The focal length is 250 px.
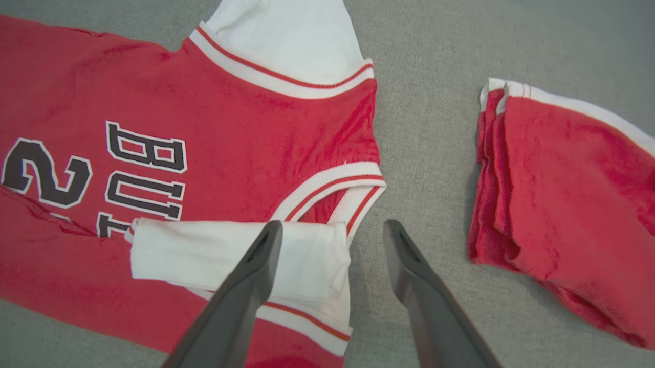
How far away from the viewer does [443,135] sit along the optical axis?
20.3 centimetres

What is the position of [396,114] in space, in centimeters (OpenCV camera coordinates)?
(5.7, -7.3, 20.5)

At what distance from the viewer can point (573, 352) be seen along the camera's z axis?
0.174 meters

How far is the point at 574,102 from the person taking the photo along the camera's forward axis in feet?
0.580

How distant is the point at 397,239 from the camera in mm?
95

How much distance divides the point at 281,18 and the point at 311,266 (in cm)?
20.6

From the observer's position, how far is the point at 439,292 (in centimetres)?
7.2

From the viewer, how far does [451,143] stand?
201 mm

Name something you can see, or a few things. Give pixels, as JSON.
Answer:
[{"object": "white sleeve", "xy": [231, 260]}]

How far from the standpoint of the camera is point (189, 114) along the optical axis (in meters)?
0.199

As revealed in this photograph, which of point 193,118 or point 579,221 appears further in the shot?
point 193,118

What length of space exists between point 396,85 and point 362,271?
157mm

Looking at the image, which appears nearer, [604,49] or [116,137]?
[116,137]

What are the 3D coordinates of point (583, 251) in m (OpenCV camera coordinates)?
(0.148, 0.028, 0.140)

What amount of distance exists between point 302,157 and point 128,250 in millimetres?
138

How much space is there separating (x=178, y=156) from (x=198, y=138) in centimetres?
2.0

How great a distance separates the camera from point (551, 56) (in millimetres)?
236

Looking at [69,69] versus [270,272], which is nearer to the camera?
[270,272]
